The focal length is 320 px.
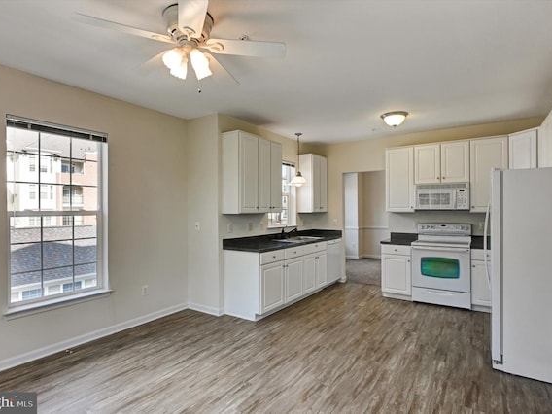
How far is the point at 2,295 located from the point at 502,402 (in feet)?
13.5

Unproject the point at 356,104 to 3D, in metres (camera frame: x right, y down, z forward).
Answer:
(0.97, -1.24, 3.84)

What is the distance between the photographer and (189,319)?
13.3 ft

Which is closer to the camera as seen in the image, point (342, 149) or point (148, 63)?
point (148, 63)

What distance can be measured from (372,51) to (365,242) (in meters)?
7.04

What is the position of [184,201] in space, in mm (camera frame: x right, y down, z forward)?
(-1289, -74, 4497)

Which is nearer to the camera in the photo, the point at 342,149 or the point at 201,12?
the point at 201,12

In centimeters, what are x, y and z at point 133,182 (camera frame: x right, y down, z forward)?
(-171, -30, 385)

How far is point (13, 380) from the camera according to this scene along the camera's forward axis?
2619 mm

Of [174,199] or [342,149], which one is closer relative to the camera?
[174,199]

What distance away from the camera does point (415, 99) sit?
3674 mm

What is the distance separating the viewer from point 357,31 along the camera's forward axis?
2259 mm

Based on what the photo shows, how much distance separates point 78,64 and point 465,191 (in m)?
4.93

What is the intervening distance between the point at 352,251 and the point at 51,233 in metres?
7.10

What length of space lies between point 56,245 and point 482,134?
5741mm

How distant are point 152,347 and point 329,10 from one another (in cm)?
335

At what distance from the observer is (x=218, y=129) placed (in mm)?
4220

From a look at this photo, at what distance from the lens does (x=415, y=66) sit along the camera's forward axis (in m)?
2.82

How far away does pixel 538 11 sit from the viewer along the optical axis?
78.7 inches

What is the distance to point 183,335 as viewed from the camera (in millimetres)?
3544

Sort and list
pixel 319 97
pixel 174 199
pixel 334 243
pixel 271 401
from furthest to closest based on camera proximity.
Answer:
pixel 334 243
pixel 174 199
pixel 319 97
pixel 271 401

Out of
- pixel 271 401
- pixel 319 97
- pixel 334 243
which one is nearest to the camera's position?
pixel 271 401

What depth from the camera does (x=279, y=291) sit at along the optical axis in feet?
14.0
